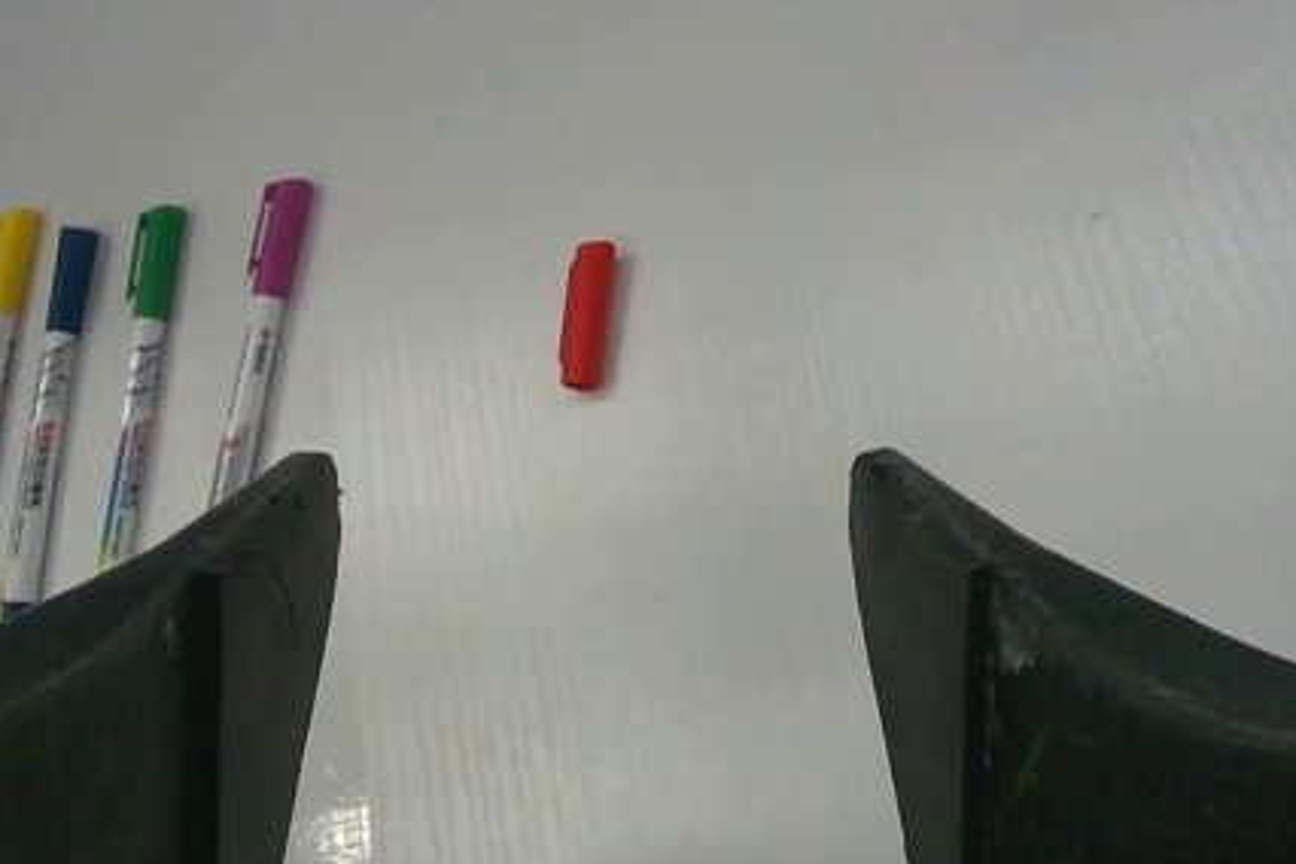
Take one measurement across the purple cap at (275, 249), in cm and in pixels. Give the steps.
Real size ≈ 3.8 cm
Edge pixels: (266, 293), (291, 180)
Apparent size = √((291 − 266)² + (293 − 180)²) = 116 px
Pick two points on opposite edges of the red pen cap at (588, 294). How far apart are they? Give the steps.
Real size ≈ 4.3 cm
Edge pixels: (580, 388), (594, 240)
Apparent size = √((594 − 580)² + (388 − 240)²) = 149 px
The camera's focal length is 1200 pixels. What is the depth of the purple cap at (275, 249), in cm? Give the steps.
Distance from the camera = focal length × real size / apparent size = 1200 × 3.8 / 116 = 39.3 cm
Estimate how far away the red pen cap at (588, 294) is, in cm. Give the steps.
Distance from the camera = focal length × real size / apparent size = 1200 × 4.3 / 149 = 34.6 cm
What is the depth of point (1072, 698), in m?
0.080
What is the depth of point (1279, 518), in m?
0.263
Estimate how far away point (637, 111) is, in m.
0.359
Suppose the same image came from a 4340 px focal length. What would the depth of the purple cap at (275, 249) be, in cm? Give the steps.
Distance from the camera = focal length × real size / apparent size = 4340 × 3.8 / 116 = 142.2 cm
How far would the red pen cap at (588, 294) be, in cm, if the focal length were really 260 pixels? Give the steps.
Distance from the camera = focal length × real size / apparent size = 260 × 4.3 / 149 = 7.5 cm
